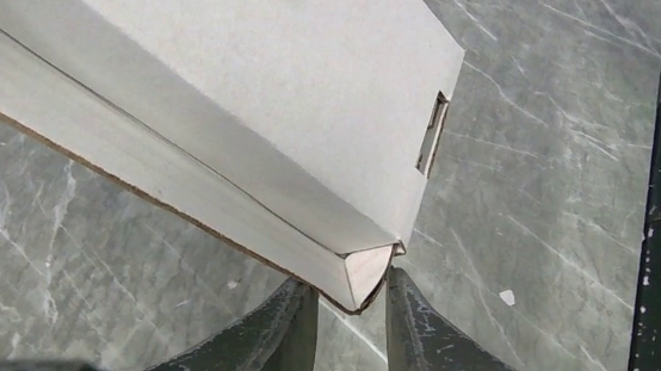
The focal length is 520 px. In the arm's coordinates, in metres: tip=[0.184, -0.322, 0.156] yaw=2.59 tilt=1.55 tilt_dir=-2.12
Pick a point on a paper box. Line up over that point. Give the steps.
Paper box: at (240, 80)
Going straight down, the gripper lands at: (353, 274)
Gap right in the picture ≈ -0.026 m
Gap up in the picture ≈ 0.013 m
Picture right, in the arm's axes = (cos(yaw), sin(yaw)) = (cos(2.59), sin(2.59)) = (-0.852, 0.524)
Picture up, in the arm's axes = (-sin(yaw), cos(yaw)) = (-0.524, -0.852)
Move = gap right × picture right + gap up × picture up = -0.026 × (-0.852, 0.524) + 0.013 × (-0.524, -0.852) = (0.015, -0.025) m
Goal = tip + move = (0.184, -0.322) + (0.015, -0.025) = (0.199, -0.347) m
Length of the move = √(0.015² + (-0.025)²) = 0.029 m
Lined up before moving (within 0.02 m)? 0.029 ≥ 0.02, so no
